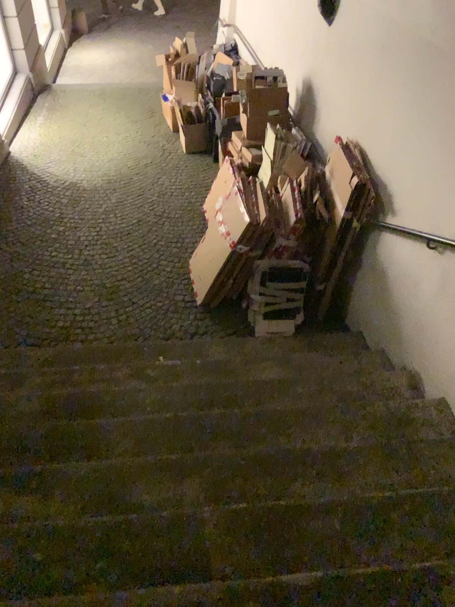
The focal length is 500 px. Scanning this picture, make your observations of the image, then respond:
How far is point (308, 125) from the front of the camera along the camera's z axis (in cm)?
438

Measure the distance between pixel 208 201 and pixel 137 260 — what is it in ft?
2.80

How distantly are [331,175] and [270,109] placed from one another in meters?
1.33

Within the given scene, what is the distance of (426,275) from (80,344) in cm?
234

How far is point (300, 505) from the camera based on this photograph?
74.1 inches

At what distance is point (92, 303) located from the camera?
13.2 ft

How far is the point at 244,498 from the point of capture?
2014mm

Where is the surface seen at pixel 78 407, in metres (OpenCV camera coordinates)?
(-0.79, 0.59, 2.68)

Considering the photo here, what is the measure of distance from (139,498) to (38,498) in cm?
40

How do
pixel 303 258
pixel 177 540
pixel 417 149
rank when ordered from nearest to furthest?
pixel 177 540 < pixel 417 149 < pixel 303 258

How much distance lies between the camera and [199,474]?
2.13m

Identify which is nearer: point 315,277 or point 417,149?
point 417,149

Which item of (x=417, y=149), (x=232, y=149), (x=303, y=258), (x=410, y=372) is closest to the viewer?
(x=417, y=149)

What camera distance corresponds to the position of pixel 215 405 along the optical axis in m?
2.70

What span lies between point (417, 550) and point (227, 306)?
257cm

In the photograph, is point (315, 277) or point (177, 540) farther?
point (315, 277)

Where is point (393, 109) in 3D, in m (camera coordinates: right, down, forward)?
(0.96, -1.09, 2.91)

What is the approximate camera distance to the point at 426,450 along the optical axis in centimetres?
231

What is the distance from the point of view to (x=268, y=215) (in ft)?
11.9

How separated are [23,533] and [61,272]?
9.14 feet

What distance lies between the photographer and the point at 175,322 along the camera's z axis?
3896 mm

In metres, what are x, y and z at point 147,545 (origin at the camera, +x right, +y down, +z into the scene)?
(-0.28, 0.86, 1.75)

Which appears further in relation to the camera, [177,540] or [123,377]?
[123,377]
